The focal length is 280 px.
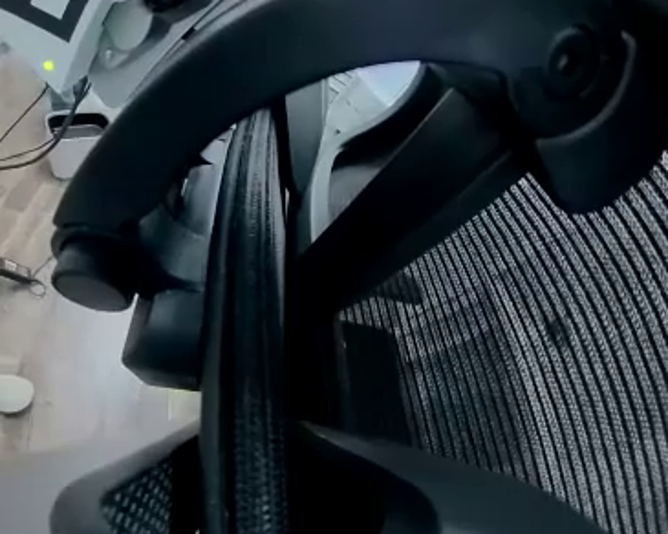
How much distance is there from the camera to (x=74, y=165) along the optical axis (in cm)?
87.5

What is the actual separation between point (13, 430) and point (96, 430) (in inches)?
10.89

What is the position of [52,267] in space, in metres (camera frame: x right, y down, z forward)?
(-1.048, -0.019, 0.702)

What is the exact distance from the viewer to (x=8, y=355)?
1.532 ft

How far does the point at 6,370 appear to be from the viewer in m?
0.444

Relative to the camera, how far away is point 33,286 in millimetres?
623

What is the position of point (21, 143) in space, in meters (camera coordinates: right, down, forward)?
(-1.473, -0.683, 0.758)

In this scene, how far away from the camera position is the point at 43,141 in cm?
84.8

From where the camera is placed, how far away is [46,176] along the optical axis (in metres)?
0.817

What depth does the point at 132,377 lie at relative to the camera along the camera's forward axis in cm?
75.8

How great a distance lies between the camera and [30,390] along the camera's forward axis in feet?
1.540

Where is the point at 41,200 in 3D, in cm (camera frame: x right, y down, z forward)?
(-122.9, -33.4, 76.2)

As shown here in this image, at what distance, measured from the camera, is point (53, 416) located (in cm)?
50.4
